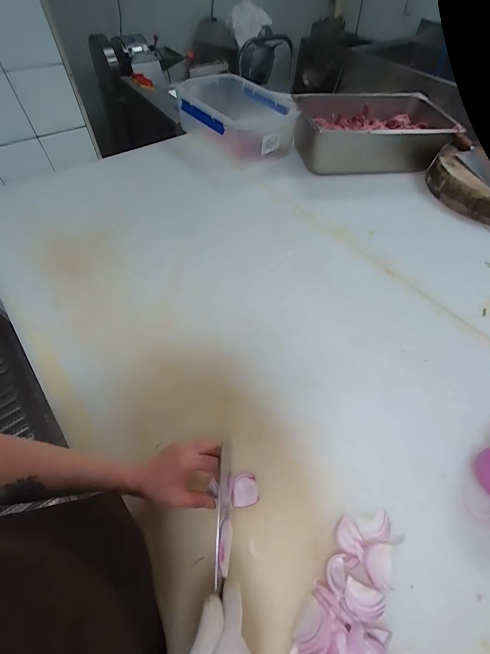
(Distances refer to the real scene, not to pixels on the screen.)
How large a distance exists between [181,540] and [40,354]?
0.546 meters

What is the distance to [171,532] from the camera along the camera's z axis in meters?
0.384

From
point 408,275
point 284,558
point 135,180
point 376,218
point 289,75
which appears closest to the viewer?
point 284,558

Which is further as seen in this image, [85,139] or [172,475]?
[85,139]

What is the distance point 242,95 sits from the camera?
3.608ft

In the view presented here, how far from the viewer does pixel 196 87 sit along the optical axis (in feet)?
3.539

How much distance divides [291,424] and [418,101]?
1228 millimetres

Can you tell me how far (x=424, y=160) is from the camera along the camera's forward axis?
0.988 meters

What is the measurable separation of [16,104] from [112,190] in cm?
31.7

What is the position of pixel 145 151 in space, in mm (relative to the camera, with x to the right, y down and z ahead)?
(-354, -625, 991)

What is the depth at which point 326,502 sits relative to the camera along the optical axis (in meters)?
0.435

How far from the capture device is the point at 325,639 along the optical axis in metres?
0.331

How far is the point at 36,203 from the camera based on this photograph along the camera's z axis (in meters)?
0.878

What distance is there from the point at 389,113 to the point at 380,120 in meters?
0.034

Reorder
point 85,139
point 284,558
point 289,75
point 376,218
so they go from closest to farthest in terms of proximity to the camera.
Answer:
point 284,558 < point 376,218 < point 85,139 < point 289,75

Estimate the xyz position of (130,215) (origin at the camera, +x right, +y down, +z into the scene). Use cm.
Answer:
(-45.9, -44.8, 111.8)

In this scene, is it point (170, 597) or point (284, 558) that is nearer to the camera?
point (170, 597)

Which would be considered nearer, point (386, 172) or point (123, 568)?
point (123, 568)

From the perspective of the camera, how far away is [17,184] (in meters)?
0.851

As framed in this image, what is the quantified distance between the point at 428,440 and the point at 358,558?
0.225 m

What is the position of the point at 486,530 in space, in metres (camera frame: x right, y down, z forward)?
(0.367, 0.309, 0.424)

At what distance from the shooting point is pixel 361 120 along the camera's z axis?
1.071 metres

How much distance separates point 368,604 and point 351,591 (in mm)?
25
